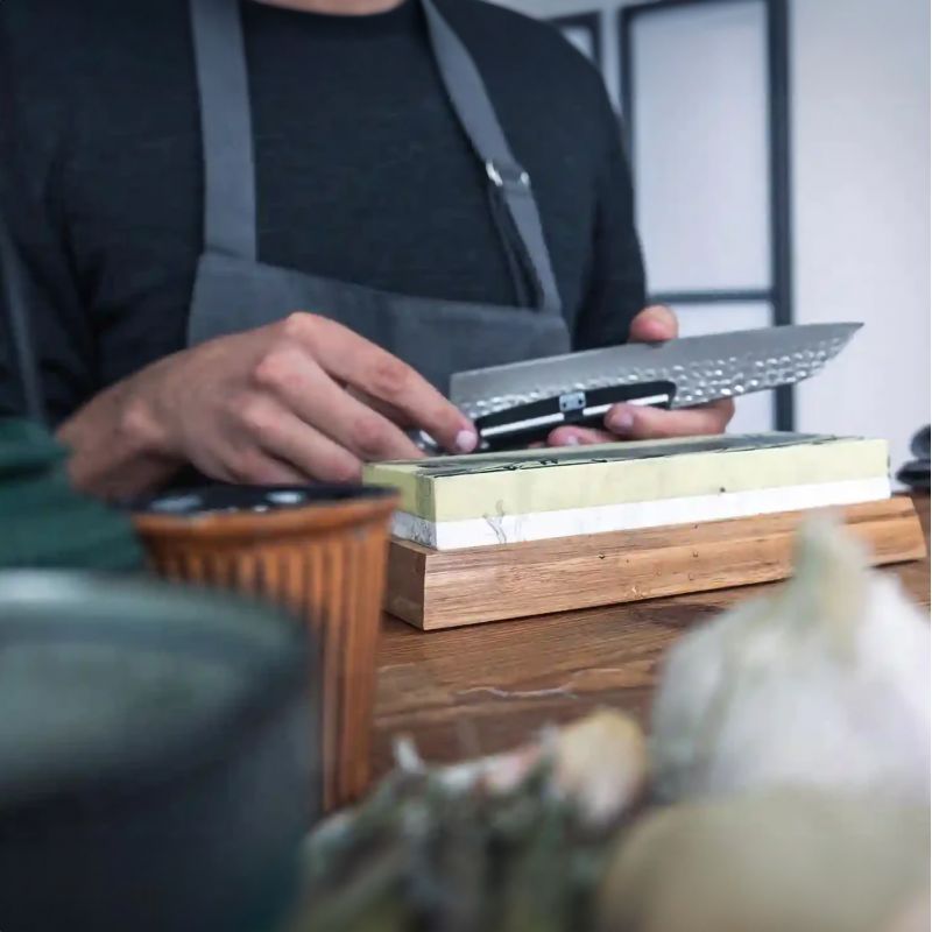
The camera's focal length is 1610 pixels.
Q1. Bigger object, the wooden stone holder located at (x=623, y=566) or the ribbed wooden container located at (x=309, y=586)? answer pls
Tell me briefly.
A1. The wooden stone holder is bigger in reality.

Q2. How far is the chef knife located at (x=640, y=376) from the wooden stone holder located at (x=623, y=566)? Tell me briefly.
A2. The distance is about 7.9 in.

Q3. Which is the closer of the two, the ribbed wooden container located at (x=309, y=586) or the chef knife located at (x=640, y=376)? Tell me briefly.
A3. The ribbed wooden container.

